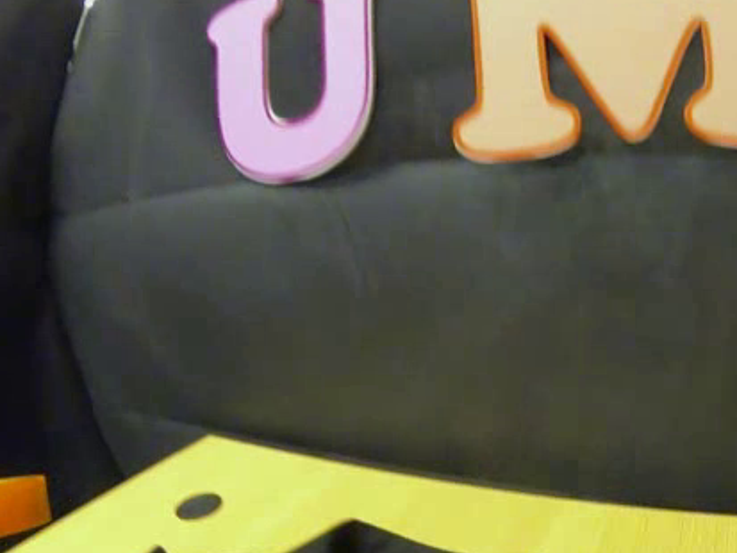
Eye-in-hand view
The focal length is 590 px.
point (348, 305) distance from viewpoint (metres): 0.635
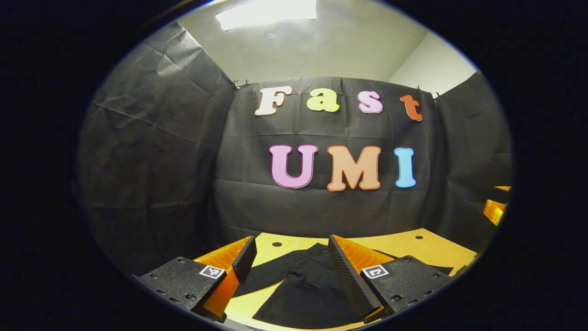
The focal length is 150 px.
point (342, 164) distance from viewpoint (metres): 0.802
